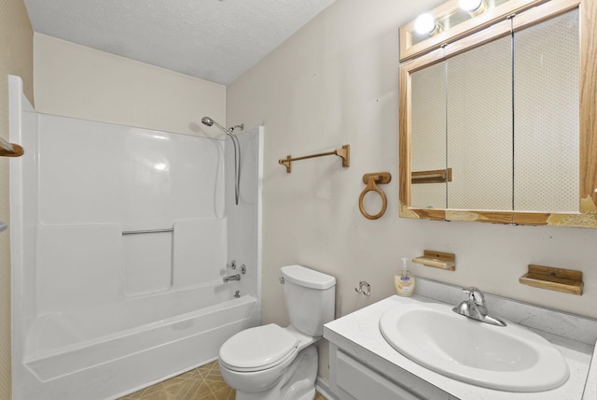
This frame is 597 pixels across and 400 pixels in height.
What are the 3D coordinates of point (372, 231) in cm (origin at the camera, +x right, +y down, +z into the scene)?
(40, 17, 144)

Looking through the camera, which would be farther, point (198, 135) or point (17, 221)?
point (198, 135)

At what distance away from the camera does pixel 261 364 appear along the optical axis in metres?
1.38

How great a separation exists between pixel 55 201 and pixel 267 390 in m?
2.07

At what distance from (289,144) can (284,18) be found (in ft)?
2.72

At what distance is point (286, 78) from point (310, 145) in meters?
0.60

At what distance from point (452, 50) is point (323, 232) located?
3.74ft

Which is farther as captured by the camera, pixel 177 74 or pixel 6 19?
pixel 177 74

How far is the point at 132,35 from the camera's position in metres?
2.01

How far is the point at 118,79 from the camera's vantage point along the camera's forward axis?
2.31m

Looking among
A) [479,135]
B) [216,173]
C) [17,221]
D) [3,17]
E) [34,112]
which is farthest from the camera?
[216,173]

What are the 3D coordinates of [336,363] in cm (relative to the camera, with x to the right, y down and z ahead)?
(14, 58, 96)

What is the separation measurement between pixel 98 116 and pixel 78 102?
0.15 meters

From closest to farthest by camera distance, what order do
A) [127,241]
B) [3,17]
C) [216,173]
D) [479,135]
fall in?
[479,135] → [3,17] → [127,241] → [216,173]

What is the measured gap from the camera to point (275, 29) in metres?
1.92

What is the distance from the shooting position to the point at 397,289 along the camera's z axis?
1232 mm

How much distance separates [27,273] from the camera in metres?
1.80

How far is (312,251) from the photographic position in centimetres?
182

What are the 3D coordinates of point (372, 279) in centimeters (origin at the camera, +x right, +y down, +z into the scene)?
(40, 43, 144)

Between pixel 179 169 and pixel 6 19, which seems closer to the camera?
pixel 6 19

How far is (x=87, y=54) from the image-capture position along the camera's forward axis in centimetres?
217

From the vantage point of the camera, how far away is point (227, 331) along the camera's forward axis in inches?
85.8

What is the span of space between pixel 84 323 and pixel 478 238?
275 centimetres
